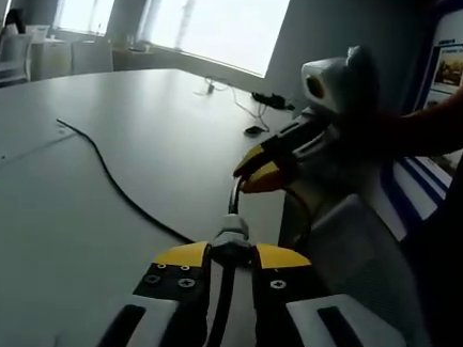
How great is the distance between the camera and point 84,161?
17.21 inches

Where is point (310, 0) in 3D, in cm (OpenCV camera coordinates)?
(80.2, -168.2, 165.2)

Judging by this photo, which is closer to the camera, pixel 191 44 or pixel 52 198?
pixel 52 198

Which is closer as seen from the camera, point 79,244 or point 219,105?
point 79,244

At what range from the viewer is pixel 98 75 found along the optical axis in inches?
42.63

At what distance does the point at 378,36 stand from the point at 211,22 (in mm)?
1849

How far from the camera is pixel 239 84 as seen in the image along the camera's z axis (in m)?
2.30

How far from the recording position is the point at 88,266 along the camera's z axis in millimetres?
254

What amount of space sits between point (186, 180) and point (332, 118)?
1.231 feet

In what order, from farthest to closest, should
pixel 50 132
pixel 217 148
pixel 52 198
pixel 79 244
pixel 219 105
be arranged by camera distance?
pixel 219 105
pixel 217 148
pixel 50 132
pixel 52 198
pixel 79 244

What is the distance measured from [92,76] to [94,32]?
2625 mm

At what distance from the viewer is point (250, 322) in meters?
0.27

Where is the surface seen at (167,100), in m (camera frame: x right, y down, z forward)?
(-0.310, -0.343, 1.014)

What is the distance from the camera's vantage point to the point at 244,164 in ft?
0.88

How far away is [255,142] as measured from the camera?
86.4 cm

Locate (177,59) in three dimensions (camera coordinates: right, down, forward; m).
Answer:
(-0.643, -1.343, 2.386)

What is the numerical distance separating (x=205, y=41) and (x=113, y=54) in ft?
3.52

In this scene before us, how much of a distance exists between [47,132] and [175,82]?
1.12 meters

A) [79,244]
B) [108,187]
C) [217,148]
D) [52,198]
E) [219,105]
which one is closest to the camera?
[79,244]

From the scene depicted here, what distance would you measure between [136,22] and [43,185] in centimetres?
299.3

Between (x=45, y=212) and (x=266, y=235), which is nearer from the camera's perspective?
(x=45, y=212)

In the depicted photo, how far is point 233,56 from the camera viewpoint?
2248mm

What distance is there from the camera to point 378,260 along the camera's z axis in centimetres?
25.0
